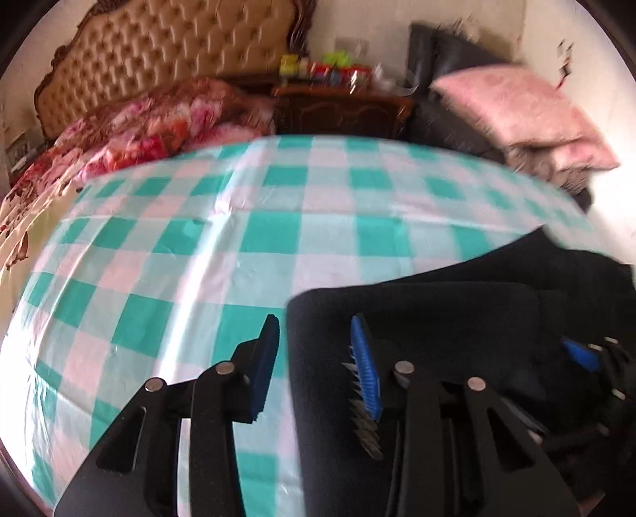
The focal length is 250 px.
I want to know how far the pants at pixel (437, 318) is from the camera. Give it in cm. Number only.
=> 14.0
Is the spot at (336, 245) nearer the camera than the spot at (488, 330), or is it the reverse?
=> spot at (488, 330)
Between the spot at (475, 141) and the spot at (241, 176), what's closest to the camera?
=> spot at (241, 176)
Distance from camera to the spot at (450, 177) minus distance to the spot at (159, 316): what is it (cm)? Number only.
=> 15.7
distance camera the spot at (368, 382)
Give it in cm. Number only.
=> 7.7
